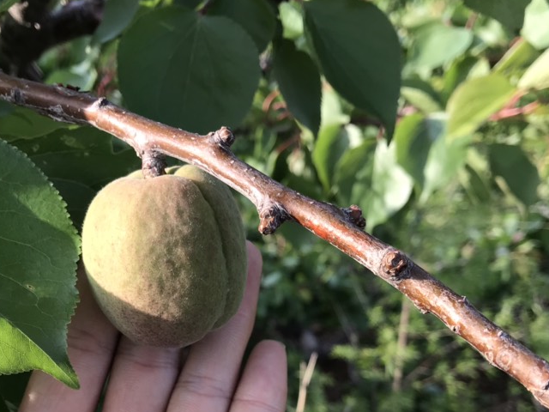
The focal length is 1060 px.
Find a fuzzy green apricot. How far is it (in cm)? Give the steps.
Location: (165, 255)
Opposite edges: (153, 178), (180, 346)
Span in the image = sqrt((180 - 153)^2 + (346 - 178)^2) = 170 px
Real span ≈ 4.9 cm
Distance = focal length * real span / span in the image = 1060 * 4.9 / 170 = 30.6 cm
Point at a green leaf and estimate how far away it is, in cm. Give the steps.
Location: (189, 69)
Opposite edges: (118, 51), (256, 87)
Span in the image = sqrt((256 - 118)^2 + (87 - 51)^2) = 143 px
Real span ≈ 4.9 cm
Distance = focal length * real span / span in the image = 1060 * 4.9 / 143 = 36.3 cm
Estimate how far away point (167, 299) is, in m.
0.30
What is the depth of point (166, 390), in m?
0.38
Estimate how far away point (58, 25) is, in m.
0.44
